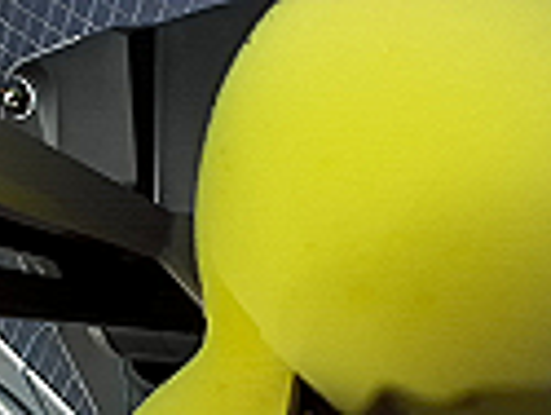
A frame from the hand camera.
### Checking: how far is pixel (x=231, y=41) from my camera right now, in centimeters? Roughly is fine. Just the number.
44

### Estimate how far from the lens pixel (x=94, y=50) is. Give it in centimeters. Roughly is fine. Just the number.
46

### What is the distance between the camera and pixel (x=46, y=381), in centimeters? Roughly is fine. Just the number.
90

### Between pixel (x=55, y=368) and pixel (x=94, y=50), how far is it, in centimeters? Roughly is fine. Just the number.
77

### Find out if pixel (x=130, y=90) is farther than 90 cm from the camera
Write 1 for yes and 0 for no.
0

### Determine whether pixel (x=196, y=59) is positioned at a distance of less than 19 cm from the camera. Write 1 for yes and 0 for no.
0

